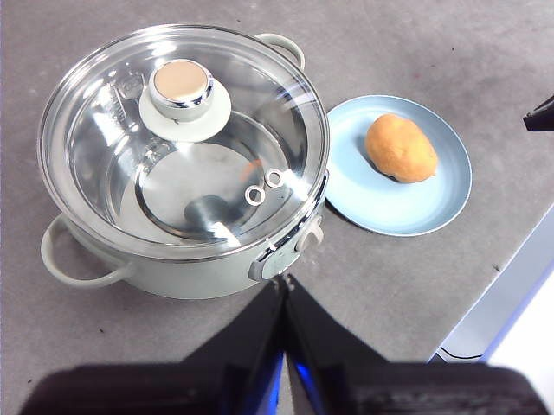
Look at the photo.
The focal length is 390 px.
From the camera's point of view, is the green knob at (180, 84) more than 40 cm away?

no

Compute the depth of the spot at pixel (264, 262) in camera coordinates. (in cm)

33.5

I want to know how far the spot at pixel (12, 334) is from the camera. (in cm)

39.0

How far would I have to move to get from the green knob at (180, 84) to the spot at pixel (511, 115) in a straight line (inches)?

19.1

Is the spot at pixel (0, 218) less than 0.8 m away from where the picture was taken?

yes

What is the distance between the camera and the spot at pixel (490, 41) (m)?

0.625

